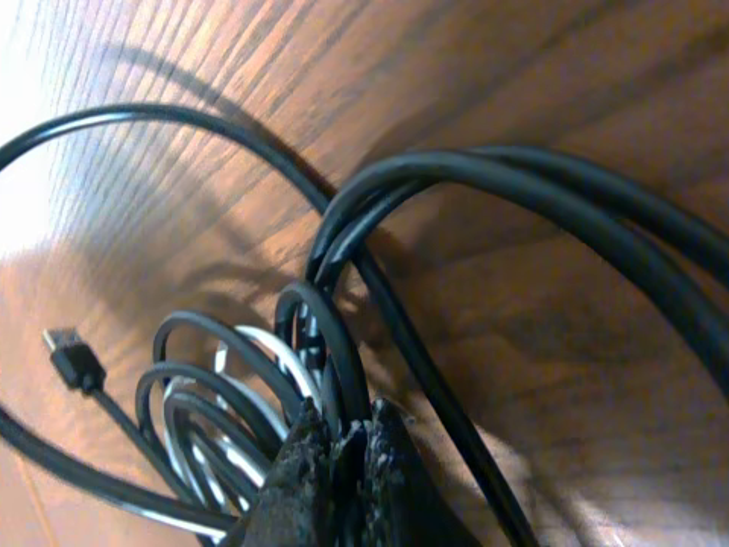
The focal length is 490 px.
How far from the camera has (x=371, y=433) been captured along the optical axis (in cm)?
8.5

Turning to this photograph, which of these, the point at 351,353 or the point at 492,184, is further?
the point at 351,353

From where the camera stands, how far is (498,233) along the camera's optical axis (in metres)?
0.085

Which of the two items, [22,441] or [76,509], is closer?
[22,441]

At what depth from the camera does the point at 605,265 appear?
7.5cm

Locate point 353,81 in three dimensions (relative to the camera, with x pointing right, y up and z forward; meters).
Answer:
(-0.002, 0.038, 0.096)

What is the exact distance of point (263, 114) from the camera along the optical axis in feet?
0.382

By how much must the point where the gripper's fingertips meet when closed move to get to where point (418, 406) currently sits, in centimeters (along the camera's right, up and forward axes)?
(1.7, 0.5, 1.5)

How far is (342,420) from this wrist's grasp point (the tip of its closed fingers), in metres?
0.006

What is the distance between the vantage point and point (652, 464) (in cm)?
7.9

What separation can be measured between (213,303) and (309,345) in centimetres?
6.1

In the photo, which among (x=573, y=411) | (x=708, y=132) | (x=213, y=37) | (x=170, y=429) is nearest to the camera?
(x=708, y=132)

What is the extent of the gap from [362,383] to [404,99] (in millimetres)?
55

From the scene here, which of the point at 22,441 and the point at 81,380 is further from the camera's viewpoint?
the point at 81,380

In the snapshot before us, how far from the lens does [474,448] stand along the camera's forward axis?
0.097m

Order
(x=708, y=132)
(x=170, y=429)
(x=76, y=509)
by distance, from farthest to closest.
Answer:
(x=76, y=509), (x=170, y=429), (x=708, y=132)

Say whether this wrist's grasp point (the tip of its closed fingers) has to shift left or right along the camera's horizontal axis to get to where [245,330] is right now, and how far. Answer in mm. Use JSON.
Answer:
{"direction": "left", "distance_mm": 26}

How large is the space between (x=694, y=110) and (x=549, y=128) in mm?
18

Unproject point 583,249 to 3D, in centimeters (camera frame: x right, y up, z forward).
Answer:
(3.3, 0.4, 7.7)

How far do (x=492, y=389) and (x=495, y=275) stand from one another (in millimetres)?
23

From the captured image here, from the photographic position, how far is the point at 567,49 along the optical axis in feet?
0.231

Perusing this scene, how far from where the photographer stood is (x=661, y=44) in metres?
0.063

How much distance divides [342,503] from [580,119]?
6.3 centimetres

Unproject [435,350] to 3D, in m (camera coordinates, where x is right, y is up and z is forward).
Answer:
(0.014, -0.016, 0.102)

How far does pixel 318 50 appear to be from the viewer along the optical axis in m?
0.100

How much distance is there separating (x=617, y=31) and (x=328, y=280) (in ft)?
0.217

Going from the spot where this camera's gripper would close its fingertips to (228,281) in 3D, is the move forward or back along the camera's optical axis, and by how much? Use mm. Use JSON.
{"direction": "forward", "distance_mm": 54}
